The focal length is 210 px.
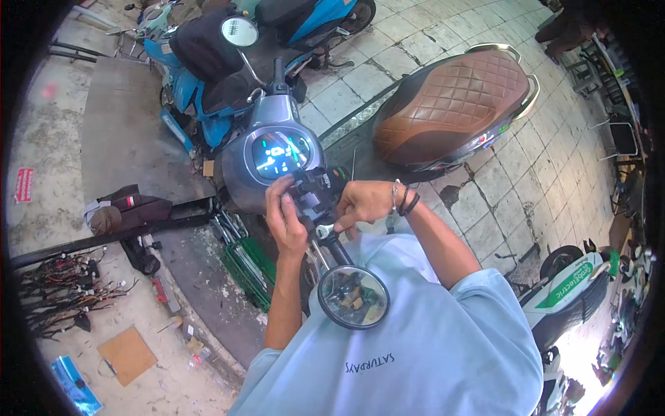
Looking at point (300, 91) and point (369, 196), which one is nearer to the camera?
point (369, 196)

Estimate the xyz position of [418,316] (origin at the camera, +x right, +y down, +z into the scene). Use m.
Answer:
(0.123, 0.161, 0.262)

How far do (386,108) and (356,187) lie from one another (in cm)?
53.1

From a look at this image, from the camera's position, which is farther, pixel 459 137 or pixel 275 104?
pixel 459 137

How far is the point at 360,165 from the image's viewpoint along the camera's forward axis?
3.850ft

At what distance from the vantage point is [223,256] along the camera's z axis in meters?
1.573

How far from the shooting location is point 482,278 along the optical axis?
0.306m

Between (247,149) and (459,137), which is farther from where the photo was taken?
(459,137)

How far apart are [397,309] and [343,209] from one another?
0.216 meters

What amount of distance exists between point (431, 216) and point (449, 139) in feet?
2.563

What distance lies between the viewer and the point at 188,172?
1.618 metres

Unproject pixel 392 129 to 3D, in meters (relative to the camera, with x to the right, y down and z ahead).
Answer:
(0.204, -0.268, 0.698)

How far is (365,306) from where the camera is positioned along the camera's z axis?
26.6cm

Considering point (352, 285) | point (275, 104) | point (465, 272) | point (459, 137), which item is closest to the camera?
point (352, 285)

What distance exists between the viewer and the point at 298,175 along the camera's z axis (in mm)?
364

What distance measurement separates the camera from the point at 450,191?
1.385 m

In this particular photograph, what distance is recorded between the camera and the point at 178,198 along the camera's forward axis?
4.603 feet

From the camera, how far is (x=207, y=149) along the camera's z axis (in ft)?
5.683

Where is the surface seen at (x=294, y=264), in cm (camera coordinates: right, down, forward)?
(-7.8, 11.5, 40.4)

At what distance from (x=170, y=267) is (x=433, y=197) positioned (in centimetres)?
185.0

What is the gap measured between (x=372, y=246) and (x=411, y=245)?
113 millimetres

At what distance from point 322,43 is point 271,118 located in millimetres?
1093

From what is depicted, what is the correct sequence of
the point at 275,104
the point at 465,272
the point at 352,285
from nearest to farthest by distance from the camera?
the point at 352,285, the point at 465,272, the point at 275,104
